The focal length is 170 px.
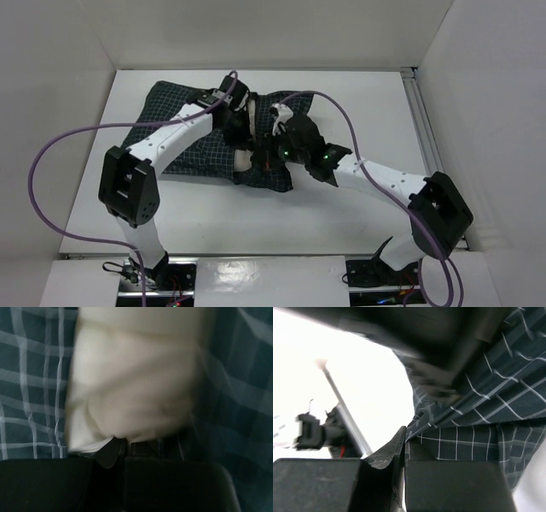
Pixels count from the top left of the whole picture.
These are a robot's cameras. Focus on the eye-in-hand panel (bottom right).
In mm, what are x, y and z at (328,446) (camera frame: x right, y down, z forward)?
(-229, 104, 449)

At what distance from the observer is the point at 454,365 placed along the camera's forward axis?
0.11 metres

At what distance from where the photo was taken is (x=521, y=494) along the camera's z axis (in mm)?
241

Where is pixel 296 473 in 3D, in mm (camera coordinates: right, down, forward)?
(-23, 12, 32)

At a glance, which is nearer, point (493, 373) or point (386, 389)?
point (493, 373)

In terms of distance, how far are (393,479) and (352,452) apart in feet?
1.44

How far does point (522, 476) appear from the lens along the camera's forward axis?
0.791 ft

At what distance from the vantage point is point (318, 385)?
2.039 feet

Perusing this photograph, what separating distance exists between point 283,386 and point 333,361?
19.3 cm

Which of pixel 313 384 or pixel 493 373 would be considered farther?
pixel 313 384

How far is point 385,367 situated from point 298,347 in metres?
0.33

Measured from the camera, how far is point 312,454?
1.804ft

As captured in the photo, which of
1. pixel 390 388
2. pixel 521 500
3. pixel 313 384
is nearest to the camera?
pixel 521 500

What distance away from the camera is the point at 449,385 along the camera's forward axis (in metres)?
0.11

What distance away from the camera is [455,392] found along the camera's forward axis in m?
0.12

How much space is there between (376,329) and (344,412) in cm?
46.3

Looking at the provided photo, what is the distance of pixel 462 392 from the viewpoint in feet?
0.37
